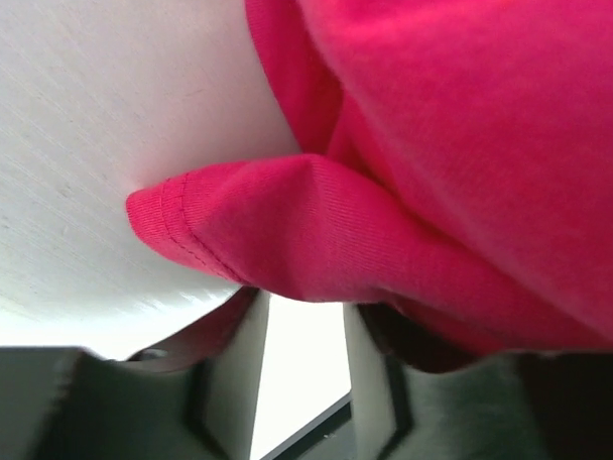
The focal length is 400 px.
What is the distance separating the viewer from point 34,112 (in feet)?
0.273

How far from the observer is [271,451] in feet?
0.830

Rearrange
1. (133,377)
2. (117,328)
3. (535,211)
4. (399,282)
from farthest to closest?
(117,328), (399,282), (535,211), (133,377)

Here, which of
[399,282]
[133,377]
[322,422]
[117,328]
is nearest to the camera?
[133,377]

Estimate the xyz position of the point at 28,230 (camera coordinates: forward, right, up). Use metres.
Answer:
(0.097, -0.069, 0.000)

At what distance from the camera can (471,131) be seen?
0.234 ft

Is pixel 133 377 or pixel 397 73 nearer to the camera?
pixel 133 377

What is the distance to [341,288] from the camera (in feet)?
0.333

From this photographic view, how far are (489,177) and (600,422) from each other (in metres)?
0.050

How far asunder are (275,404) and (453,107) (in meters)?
0.189

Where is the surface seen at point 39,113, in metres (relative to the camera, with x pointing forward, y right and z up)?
(0.084, -0.057, 0.025)

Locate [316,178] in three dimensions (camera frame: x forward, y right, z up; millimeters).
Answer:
(95, 2, 12)

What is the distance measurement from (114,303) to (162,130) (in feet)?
0.193

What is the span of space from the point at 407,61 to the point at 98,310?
0.366 ft

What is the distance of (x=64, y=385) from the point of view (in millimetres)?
33

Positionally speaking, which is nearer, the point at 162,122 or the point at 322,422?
the point at 162,122

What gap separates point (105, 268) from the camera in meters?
0.114

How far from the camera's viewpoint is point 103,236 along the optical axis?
0.353ft

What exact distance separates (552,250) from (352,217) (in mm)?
41

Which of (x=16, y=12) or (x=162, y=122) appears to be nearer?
(x=16, y=12)

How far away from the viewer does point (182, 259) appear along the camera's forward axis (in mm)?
113

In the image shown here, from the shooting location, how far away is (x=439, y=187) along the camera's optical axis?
0.077 m

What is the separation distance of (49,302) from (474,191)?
115mm
